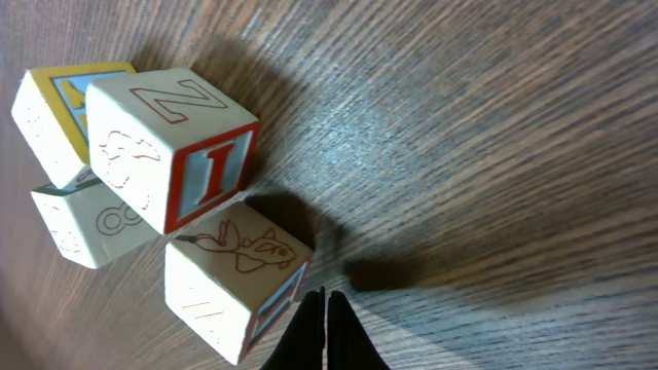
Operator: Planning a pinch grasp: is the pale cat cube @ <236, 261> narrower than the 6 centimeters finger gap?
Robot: yes
